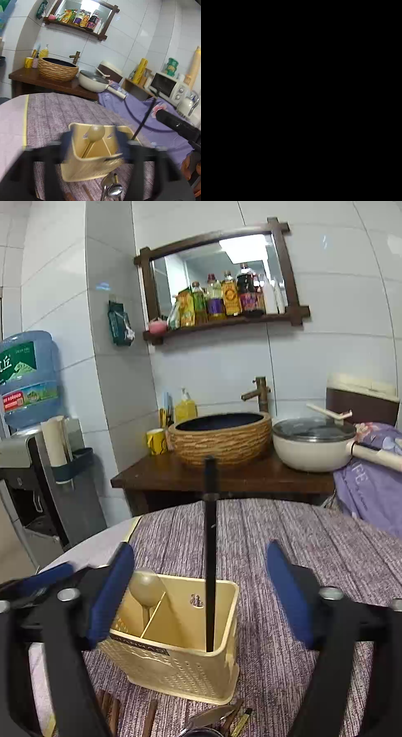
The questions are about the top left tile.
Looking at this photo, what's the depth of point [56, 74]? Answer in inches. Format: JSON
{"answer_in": 25.1}
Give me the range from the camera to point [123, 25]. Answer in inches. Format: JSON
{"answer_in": 36.8}
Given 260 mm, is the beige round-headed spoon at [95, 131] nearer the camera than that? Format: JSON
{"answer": true}
